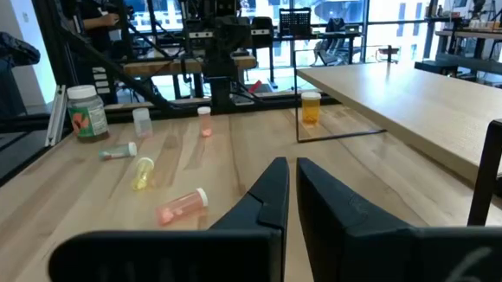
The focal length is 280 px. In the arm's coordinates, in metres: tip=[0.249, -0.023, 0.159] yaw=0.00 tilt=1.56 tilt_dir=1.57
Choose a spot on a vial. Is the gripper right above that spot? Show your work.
Vial: at (191, 202)
Going straight down, the gripper lands: below the picture
Gap right in the picture ≈ -0.116 m
Gap up in the picture ≈ 0.209 m
Picture right, in the arm's axes = (cos(yaw), sin(yaw)) = (cos(0.00), sin(0.00)) = (1.000, 0.000)
Picture up, in the arm's axes = (-sin(yaw), cos(yaw)) = (0.000, 1.000)
Move = gap right * picture right + gap up * picture up = -0.116 * (1.000, 0.000) + 0.209 * (0.000, 1.000) = (-0.116, 0.209) m
Goal = tip + move = (0.249, -0.023) + (-0.116, 0.209) = (0.133, 0.186) m
Distance to move = sqrt((-0.116)^2 + 0.209^2) = 0.239 m
Lined up (within 0.02 m)? 0.239 >= 0.02, so no
